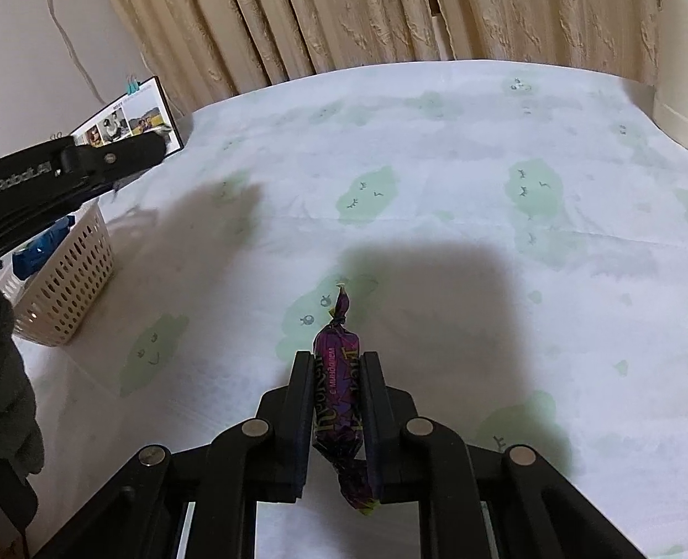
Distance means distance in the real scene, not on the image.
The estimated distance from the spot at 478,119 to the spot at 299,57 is 28 in.
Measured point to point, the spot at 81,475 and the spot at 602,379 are 11 in apart.
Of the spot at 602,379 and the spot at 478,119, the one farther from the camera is the spot at 478,119.
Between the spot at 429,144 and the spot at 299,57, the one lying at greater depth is the spot at 299,57.
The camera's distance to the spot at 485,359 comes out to 5 in.
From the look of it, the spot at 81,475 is 5 in from the camera.
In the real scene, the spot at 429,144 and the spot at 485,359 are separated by 8 in, point to point.
